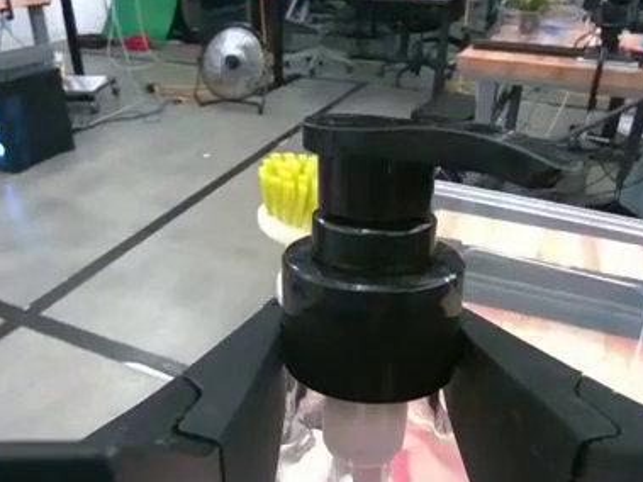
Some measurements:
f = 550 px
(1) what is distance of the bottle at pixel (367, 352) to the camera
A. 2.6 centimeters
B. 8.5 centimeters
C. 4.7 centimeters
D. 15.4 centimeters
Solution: B.
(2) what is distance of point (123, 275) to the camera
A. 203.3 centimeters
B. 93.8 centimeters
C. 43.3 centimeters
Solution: A.
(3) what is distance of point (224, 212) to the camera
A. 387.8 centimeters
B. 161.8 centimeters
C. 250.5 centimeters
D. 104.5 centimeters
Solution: C.
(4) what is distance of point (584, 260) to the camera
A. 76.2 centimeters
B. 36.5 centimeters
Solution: B.
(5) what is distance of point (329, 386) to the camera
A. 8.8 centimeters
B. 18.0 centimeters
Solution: A.
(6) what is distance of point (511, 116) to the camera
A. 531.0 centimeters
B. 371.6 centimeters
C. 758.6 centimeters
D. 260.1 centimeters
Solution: D.
